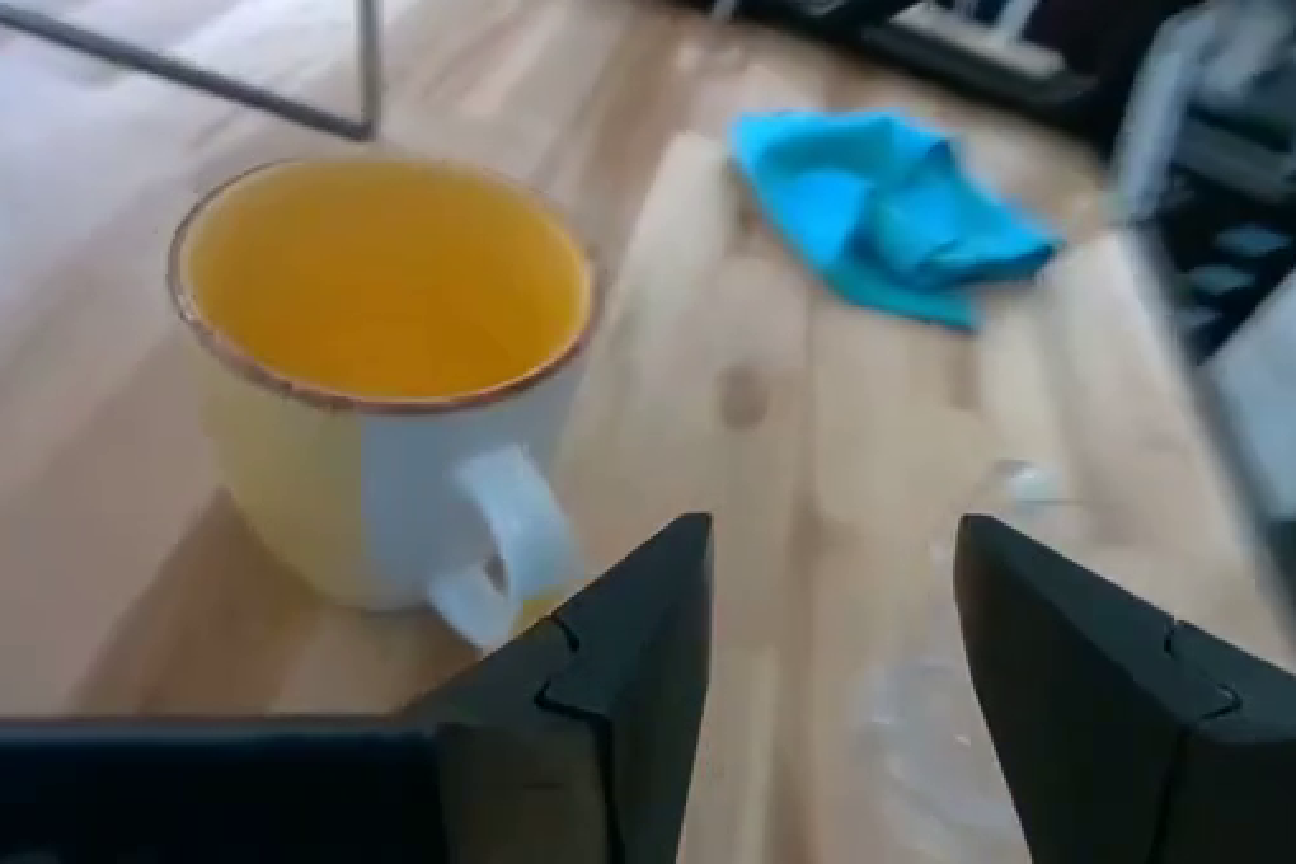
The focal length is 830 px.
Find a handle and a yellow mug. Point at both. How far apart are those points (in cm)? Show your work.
Handle: at (499, 479), depth ≈ 17.4 cm
Yellow mug: at (379, 278), depth ≈ 21.6 cm
Offset in the image plane ≈ 6.7 cm
Depth offset = 21.6 - 17.4 = 4.2 cm
Total distance = √(offset in the image plane² + depth offset²) = √(6.7² + 4.2²) = 7.9 cm
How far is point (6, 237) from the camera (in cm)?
28.5
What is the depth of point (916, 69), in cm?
67.0
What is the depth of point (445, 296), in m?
0.223
